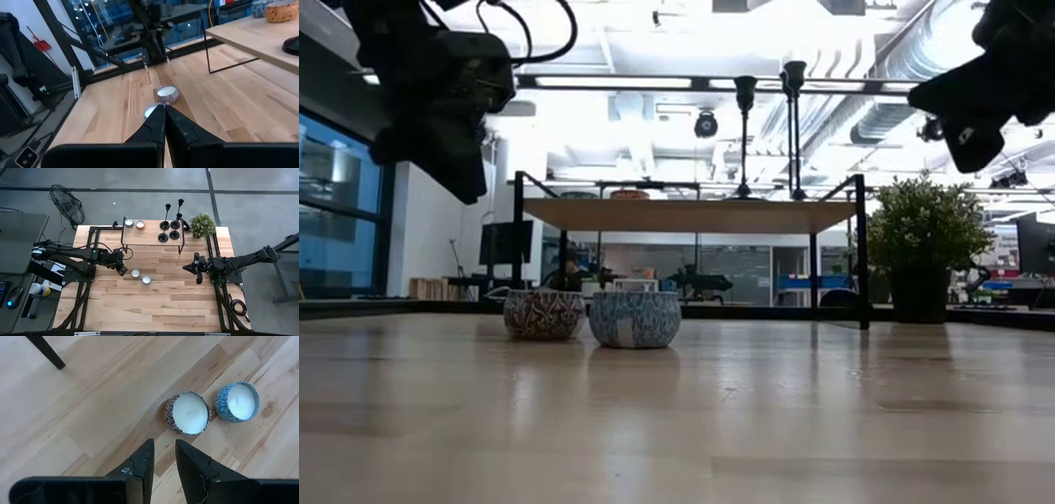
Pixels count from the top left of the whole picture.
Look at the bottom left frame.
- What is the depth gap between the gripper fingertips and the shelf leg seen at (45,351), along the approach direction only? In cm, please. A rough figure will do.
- 7 cm
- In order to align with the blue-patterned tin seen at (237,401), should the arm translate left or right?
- Right
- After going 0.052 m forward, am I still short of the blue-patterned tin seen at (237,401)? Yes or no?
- Yes
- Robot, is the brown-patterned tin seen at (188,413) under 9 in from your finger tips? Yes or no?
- Yes
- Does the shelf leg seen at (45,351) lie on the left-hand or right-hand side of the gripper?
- Left
